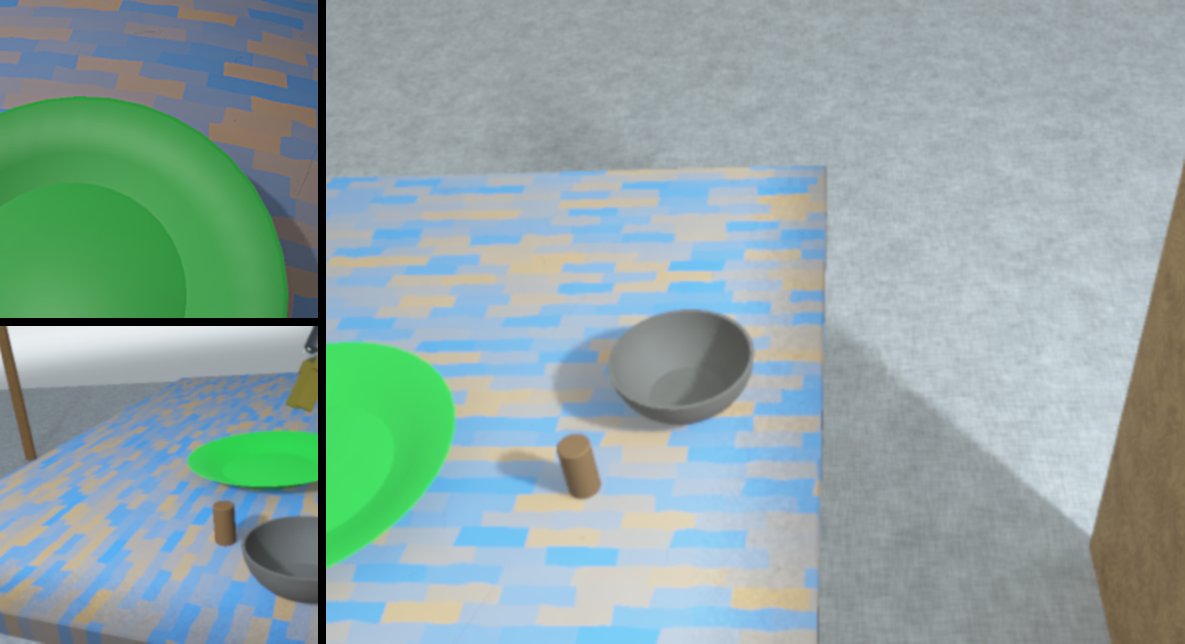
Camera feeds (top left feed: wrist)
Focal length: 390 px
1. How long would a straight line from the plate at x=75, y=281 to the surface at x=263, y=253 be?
0.101m
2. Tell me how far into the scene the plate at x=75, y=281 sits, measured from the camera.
0.201m
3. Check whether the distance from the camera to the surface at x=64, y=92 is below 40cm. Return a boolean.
true
